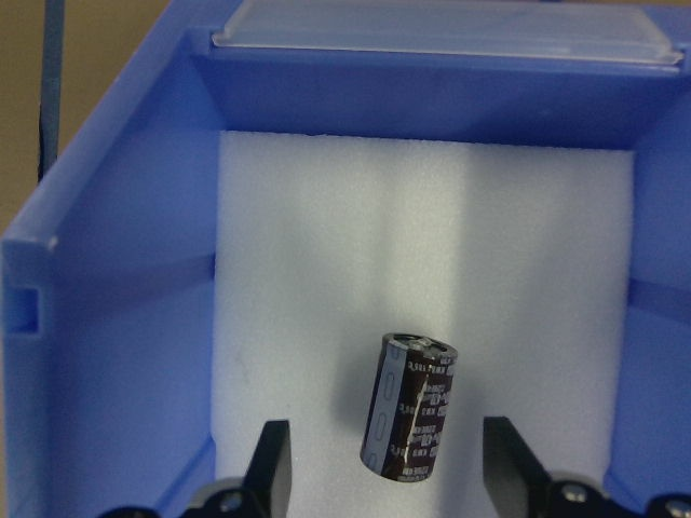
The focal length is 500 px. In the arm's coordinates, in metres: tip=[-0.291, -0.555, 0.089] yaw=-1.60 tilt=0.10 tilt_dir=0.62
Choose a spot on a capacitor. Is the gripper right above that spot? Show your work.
Capacitor: pixel (408, 405)
Where the gripper would land: (384, 408)
Gap right in the image ≈ 0.010 m
Gap up in the image ≈ 0.002 m
Image right, in the arm's axes = (cos(yaw), sin(yaw)) = (cos(-1.60), sin(-1.60)) = (-0.029, -1.000)
Image up, in the arm's axes = (-sin(yaw), cos(yaw)) = (1.000, -0.029)
Move = gap right × image right + gap up × image up = 0.010 × (-0.029, -1.000) + 0.002 × (1.000, -0.029) = (0.002, -0.010) m
New position = tip + move = (-0.291, -0.555) + (0.002, -0.010) = (-0.289, -0.565) m
Distance to move = √(0.002² + (-0.010)²) = 0.010 m
Lined up (within 0.02 m)? 0.010 < 0.02, so yes
